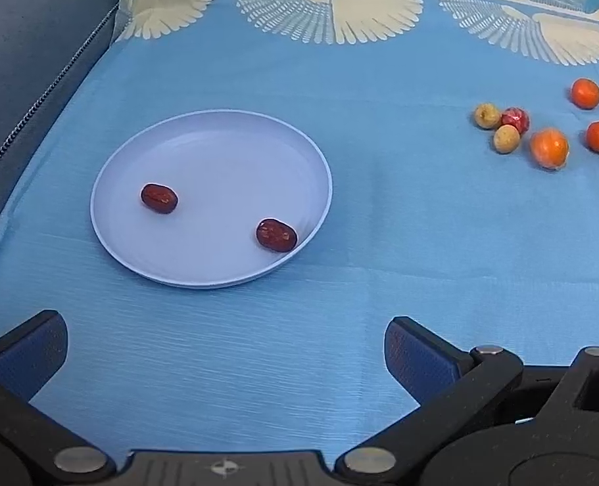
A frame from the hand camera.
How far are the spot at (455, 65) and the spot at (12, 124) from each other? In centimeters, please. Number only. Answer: 49.8
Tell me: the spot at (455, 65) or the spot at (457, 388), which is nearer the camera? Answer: spot at (457, 388)
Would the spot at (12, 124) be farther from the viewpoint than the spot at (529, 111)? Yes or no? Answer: no
